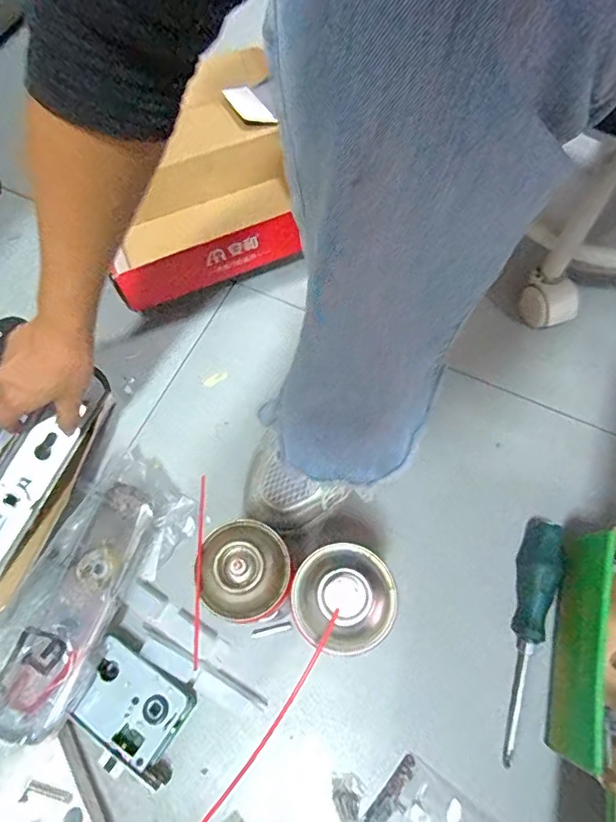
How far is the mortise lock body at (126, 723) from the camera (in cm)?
42.5
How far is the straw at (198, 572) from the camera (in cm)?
33.3
